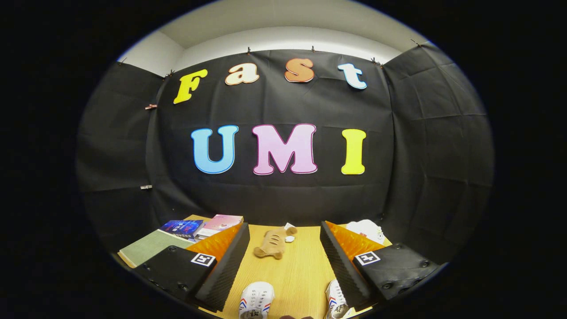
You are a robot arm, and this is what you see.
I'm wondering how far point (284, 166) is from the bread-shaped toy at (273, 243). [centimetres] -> 46.7 cm
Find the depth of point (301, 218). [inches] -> 32.3 in
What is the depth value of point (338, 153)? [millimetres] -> 813 mm
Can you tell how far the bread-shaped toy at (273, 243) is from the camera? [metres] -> 0.491 m
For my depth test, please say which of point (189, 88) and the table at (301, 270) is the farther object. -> Point (189, 88)
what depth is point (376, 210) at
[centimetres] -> 84.9 cm
